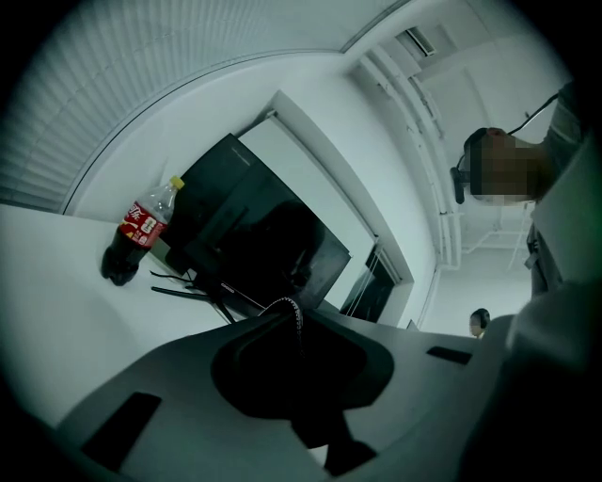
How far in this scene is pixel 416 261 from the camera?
1.437 m

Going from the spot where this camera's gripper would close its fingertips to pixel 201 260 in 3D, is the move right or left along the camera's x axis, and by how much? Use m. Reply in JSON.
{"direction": "left", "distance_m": 0.281}

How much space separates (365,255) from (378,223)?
0.972 ft

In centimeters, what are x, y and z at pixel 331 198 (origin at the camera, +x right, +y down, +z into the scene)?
(23.3, -30.2, 97.1)

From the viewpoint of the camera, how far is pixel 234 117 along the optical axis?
0.545 meters

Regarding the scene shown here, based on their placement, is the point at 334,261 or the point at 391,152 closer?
the point at 334,261

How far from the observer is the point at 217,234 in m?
0.369

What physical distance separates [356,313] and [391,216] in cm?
100.8

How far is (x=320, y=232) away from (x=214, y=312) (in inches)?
17.72

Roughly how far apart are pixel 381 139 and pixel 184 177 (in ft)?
5.366

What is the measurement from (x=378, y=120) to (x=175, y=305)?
2087mm

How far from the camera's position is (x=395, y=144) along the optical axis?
1.303m

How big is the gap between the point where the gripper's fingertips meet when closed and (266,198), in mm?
374

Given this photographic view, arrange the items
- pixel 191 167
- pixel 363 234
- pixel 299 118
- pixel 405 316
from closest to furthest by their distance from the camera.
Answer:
pixel 191 167 → pixel 299 118 → pixel 363 234 → pixel 405 316

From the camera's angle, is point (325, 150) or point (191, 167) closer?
point (191, 167)

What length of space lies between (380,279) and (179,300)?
5.711 feet

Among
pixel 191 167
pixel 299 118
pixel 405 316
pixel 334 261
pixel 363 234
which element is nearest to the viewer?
pixel 191 167

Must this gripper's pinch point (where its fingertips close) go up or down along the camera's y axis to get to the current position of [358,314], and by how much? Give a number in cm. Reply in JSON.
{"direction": "down", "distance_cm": 72.7}

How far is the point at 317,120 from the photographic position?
0.735 metres

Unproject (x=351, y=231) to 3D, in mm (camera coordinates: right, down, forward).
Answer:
(408, -74, 1062)

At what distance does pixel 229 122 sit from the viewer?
1.806 ft

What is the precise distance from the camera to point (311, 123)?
73.3cm

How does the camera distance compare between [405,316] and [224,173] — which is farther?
[405,316]

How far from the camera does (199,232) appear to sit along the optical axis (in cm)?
34.9

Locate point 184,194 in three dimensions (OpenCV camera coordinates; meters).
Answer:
(-0.319, -0.130, 0.324)

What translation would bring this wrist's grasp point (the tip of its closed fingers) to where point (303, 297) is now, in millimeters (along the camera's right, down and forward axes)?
(8, 150, 371)

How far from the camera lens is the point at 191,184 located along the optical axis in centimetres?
32.9
